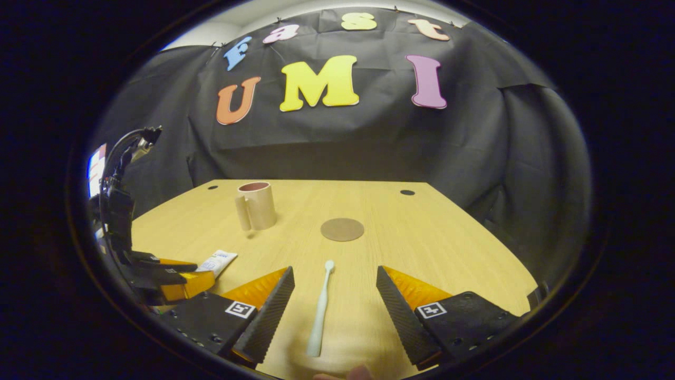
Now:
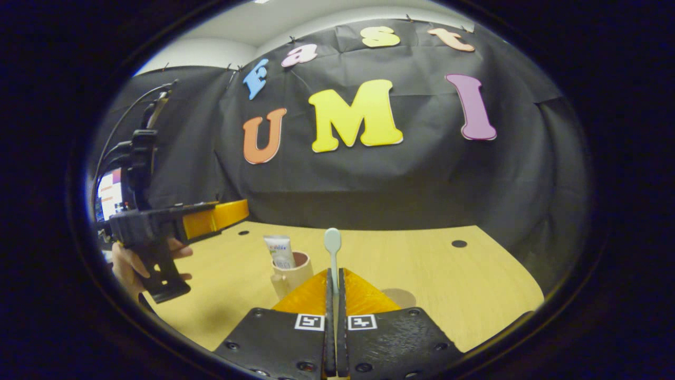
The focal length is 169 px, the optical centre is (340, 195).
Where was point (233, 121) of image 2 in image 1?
[210, 89]
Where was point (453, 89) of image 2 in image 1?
[410, 67]
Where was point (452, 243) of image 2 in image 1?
[401, 191]
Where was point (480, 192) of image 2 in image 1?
[428, 152]
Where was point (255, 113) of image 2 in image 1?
[231, 82]
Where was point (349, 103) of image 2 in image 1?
[316, 72]
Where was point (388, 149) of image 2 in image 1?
[346, 108]
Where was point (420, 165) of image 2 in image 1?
[372, 124]
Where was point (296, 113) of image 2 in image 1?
[269, 80]
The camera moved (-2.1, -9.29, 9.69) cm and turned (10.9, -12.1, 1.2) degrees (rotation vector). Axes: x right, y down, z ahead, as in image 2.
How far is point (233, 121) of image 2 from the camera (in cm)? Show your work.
Match in image 1: (210, 89)
Lens distortion: too large to triangulate
Estimated depth ≈ 85.6 cm
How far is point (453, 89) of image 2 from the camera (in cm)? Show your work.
Match in image 1: (410, 67)
Lens distortion: too large to triangulate
Estimated depth ≈ 39.2 cm
